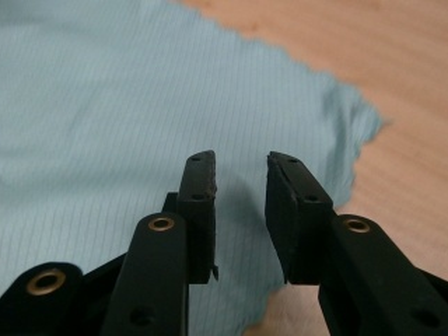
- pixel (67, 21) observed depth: 0.165 m
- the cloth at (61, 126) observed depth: 0.131 m
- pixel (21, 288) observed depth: 0.055 m
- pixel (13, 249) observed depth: 0.106 m
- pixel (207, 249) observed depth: 0.075 m
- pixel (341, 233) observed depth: 0.067 m
